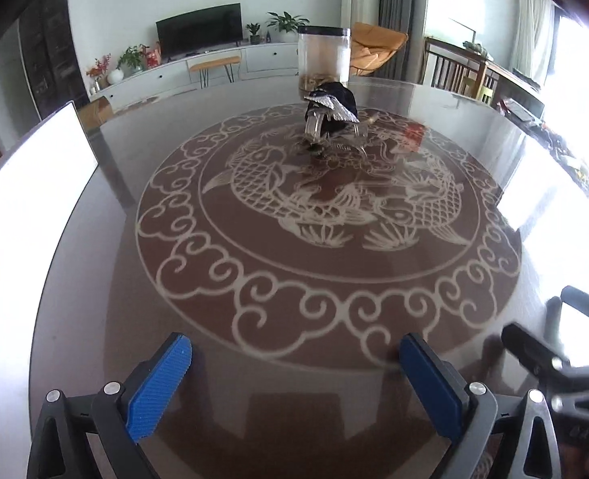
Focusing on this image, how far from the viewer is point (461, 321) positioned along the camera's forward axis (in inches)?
4.58

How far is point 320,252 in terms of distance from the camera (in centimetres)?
14.8

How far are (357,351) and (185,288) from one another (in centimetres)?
10.0

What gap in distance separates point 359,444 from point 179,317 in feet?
0.37

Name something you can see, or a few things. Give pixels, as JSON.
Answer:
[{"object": "white box wall", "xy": [30, 194]}]

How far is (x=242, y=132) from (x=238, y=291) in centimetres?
19.5

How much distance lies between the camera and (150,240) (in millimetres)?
155

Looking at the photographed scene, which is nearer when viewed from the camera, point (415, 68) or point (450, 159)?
point (450, 159)

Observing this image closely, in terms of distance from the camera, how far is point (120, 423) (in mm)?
42

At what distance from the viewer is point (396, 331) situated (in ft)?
0.38

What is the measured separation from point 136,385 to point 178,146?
25.1cm

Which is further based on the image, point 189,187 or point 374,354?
point 189,187

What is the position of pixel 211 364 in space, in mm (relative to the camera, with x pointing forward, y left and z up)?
(104, 41, -60)

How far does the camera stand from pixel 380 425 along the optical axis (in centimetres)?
8.4

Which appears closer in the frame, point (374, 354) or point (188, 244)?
point (374, 354)

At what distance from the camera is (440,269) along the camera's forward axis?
0.14m

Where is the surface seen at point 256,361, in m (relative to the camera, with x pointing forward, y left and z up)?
(0.106, 0.018, -0.057)

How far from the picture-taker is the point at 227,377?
0.10 m
